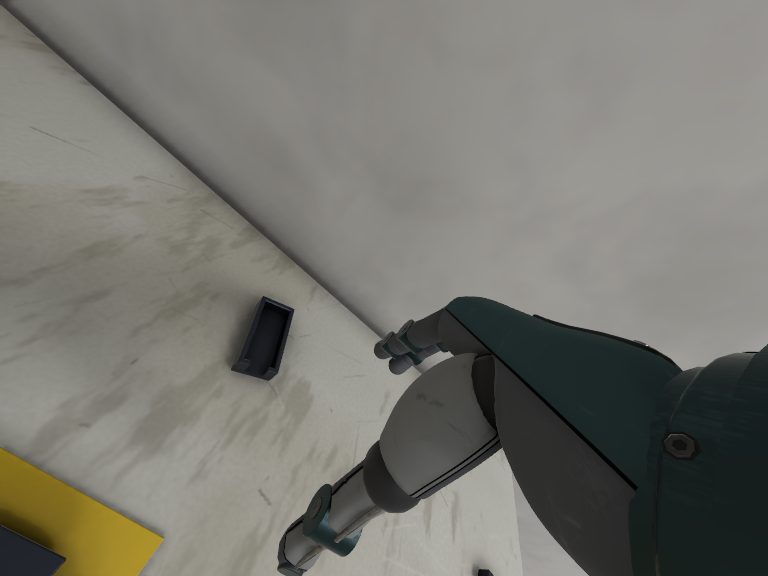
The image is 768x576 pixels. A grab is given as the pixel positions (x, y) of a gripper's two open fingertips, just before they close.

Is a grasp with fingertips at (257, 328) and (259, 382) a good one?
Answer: No

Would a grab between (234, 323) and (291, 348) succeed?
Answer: Yes

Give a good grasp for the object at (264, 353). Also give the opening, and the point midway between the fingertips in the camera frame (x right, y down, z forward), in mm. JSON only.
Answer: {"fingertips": [[233, 329], [290, 349]], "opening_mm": 58, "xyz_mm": [-121, 52, 274]}

